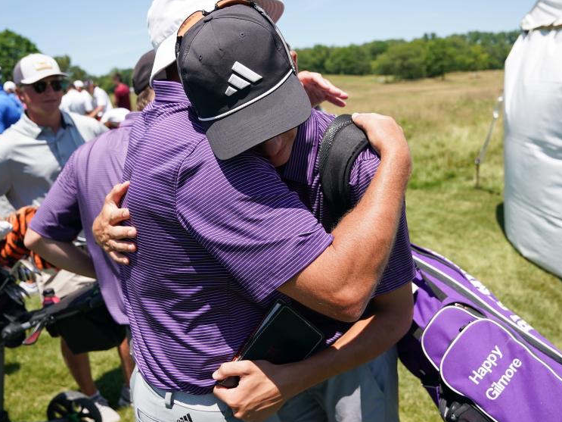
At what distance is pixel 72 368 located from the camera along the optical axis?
3.71m

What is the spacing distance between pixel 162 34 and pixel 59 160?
2304mm

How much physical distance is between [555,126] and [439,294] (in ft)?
13.2

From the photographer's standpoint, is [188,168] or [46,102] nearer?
[188,168]

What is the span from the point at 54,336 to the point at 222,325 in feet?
6.85

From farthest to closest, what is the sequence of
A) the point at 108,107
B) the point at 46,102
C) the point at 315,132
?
1. the point at 108,107
2. the point at 46,102
3. the point at 315,132

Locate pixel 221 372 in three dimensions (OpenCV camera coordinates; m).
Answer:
(-0.16, 0.43, 1.38)

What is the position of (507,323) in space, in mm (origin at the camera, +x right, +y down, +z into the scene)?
(893, 445, 2002)

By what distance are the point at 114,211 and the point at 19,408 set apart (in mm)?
3262

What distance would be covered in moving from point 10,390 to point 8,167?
1949mm

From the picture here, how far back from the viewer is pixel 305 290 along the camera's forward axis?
3.74 feet

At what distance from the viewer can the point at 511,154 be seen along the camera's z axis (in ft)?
20.1

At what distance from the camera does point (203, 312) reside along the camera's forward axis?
1.36 m

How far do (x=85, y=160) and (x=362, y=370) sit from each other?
57.6 inches

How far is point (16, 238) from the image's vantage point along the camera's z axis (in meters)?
2.53

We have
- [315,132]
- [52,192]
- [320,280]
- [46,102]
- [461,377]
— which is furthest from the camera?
[46,102]

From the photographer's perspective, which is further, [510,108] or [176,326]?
[510,108]

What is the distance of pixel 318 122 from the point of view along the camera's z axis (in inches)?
55.7

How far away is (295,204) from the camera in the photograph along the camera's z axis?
1144 millimetres

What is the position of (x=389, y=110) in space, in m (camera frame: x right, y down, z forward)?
(4.73, -4.37, 22.14)

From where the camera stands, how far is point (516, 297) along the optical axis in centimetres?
508

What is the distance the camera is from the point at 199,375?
1434 millimetres

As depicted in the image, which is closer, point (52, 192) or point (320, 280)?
point (320, 280)
